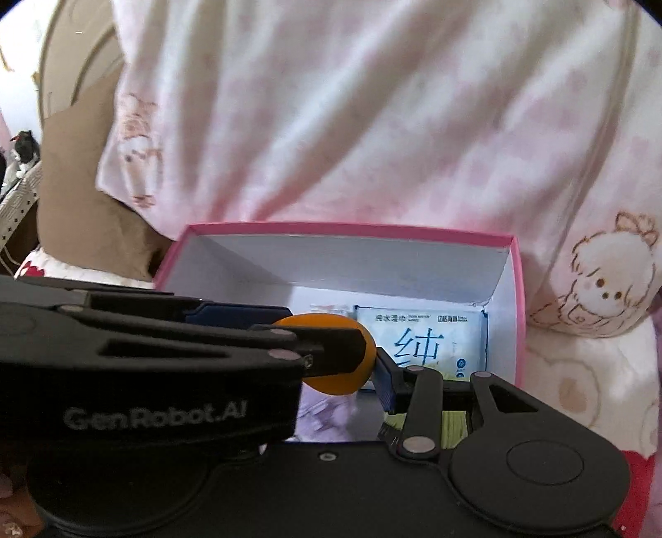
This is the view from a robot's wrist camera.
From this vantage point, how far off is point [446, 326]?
25.1 centimetres.

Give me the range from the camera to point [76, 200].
39.7 centimetres.

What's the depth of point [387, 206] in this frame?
23.9 centimetres.

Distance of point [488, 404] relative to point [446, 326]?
19.0 centimetres.

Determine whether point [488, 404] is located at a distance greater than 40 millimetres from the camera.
Yes.

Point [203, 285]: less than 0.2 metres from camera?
No.

